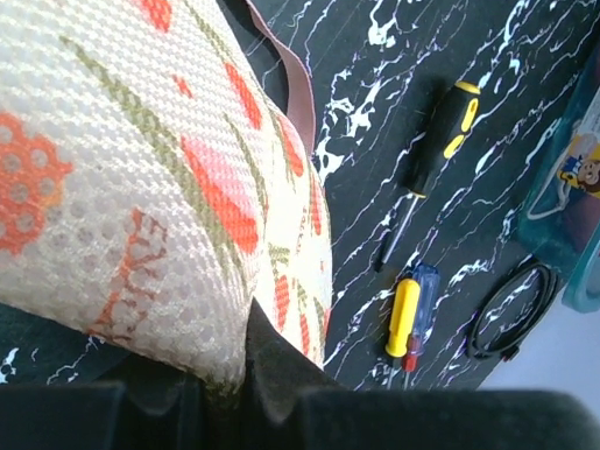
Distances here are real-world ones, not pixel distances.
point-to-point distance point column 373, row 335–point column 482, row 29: 26.6 centimeters
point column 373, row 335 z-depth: 47.6 centimeters
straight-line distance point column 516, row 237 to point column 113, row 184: 54.3 centimeters
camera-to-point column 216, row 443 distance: 9.2 centimeters
